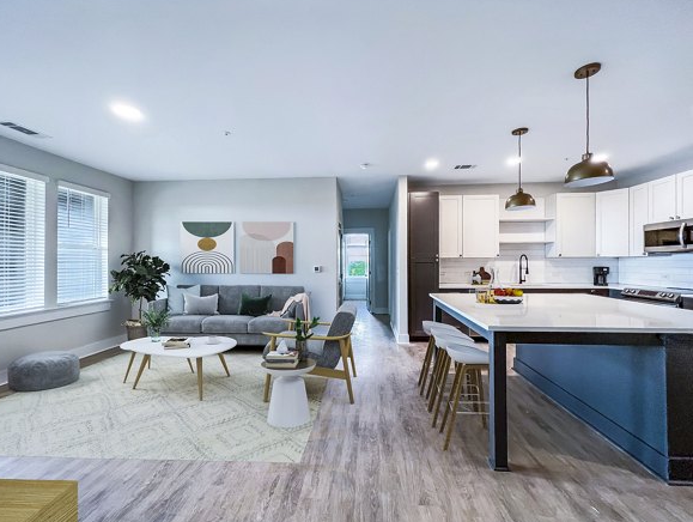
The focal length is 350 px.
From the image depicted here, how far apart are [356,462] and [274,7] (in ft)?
8.86

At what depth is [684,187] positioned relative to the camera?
4196 mm

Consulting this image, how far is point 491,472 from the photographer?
2091 millimetres

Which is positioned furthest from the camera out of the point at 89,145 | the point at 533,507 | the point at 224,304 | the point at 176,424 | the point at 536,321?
the point at 224,304

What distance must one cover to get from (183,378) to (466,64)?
3905 mm

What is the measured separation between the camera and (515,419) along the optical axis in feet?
9.09

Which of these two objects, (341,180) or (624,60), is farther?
(341,180)

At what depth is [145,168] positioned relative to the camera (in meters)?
4.98

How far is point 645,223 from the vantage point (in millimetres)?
4797

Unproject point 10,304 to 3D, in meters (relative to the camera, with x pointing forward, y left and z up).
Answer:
(3.79, 3.68, -0.48)

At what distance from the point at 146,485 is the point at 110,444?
66cm

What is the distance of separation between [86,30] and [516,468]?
370 cm

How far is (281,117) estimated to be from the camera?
3.27 m

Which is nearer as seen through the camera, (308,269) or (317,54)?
(317,54)

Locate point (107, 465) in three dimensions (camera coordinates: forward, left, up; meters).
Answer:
(2.17, 1.50, -1.28)

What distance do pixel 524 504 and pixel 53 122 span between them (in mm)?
4862

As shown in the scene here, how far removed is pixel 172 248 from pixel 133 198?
1.09 metres

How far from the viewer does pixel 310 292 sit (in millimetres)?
5576

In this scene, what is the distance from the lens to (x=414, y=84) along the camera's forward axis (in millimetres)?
2677

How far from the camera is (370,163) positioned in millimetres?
4800

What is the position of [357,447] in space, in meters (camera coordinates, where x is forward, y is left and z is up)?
(2.37, -0.07, -1.27)

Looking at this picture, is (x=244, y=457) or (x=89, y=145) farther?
(x=89, y=145)

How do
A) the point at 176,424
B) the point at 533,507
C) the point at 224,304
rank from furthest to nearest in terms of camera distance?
the point at 224,304, the point at 176,424, the point at 533,507
